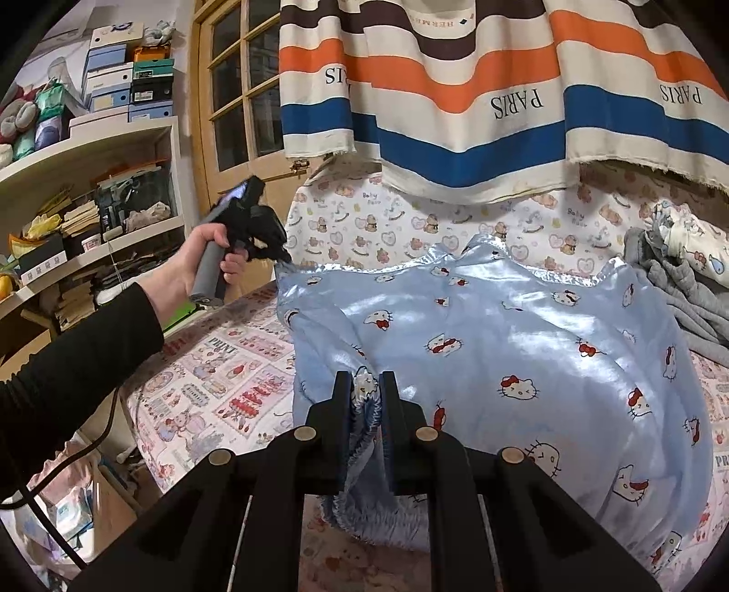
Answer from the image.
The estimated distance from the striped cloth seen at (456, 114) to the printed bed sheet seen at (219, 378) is 48.7 cm.
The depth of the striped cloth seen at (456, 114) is 35.5 cm.
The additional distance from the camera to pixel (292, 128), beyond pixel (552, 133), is 13.4 cm.
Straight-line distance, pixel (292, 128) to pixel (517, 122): 39.6 cm.
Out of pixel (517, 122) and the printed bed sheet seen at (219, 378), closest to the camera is the printed bed sheet seen at (219, 378).
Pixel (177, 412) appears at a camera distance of 19.0 cm.
